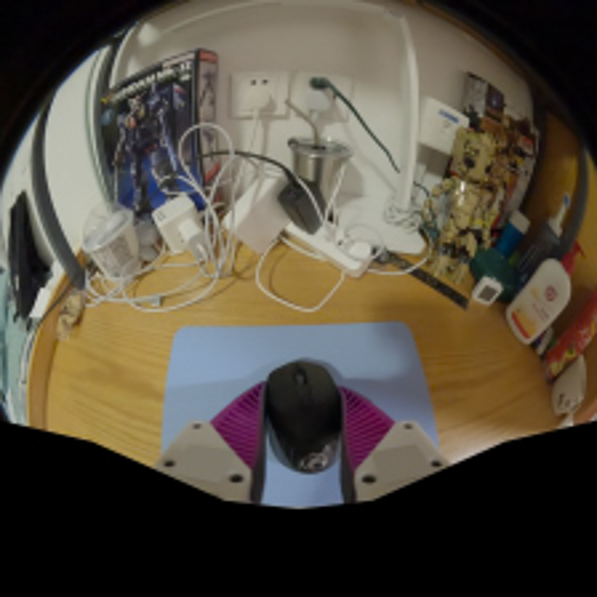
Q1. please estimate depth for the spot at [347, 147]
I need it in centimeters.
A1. 30.3

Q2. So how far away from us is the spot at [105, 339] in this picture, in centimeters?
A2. 22.9

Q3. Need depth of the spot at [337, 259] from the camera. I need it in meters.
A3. 0.302

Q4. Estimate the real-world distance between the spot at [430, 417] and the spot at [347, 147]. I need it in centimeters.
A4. 38.4

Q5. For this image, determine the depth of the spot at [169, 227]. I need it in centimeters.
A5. 29.4

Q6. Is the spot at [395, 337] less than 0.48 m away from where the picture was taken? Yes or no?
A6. Yes

